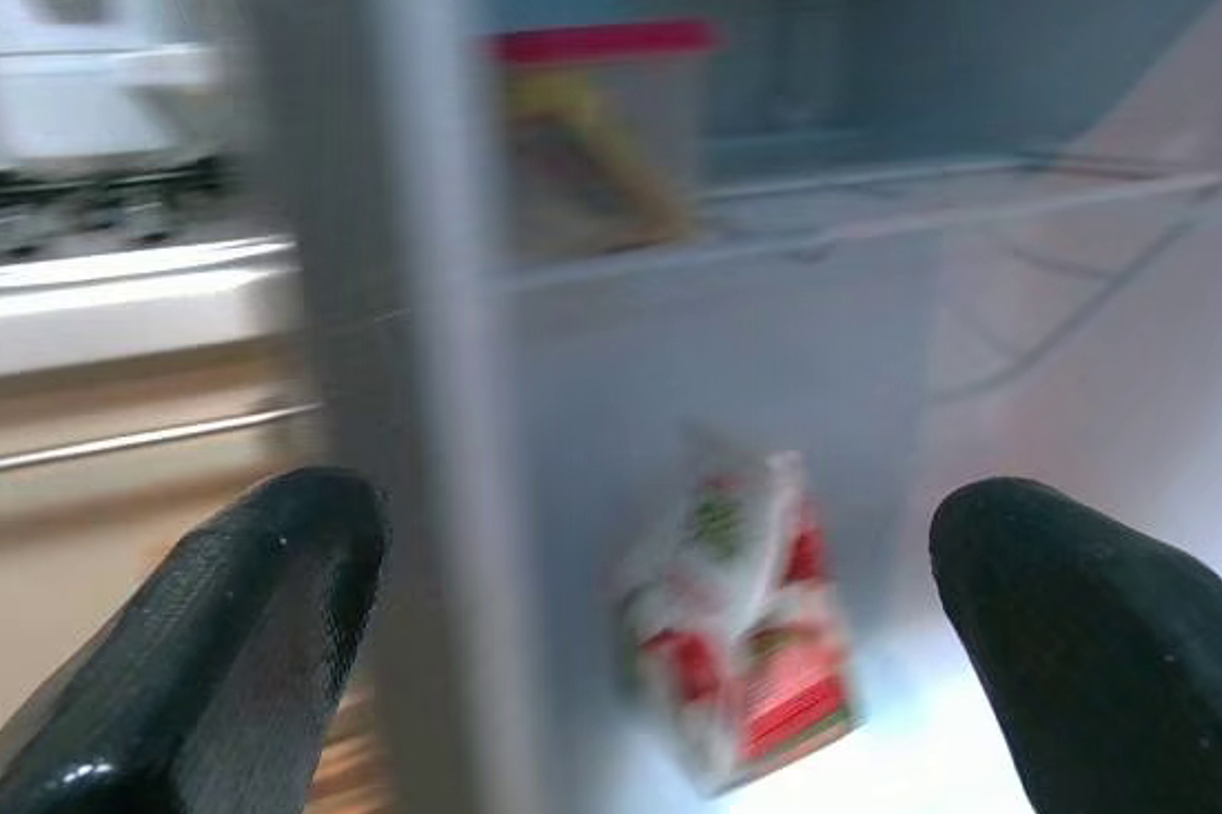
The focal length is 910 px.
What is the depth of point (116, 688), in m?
0.06
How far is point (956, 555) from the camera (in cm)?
9.9
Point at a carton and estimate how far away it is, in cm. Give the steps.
Location: (741, 628)
Edges: (694, 482), (766, 773)
Apparent size = sqrt((766 - 694)^2 + (773 - 482)^2) = 300 px
Real size ≈ 10.6 cm
Distance = focal length * real size / apparent size = 910 * 10.6 / 300 = 32.2 cm
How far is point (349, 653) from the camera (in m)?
0.09
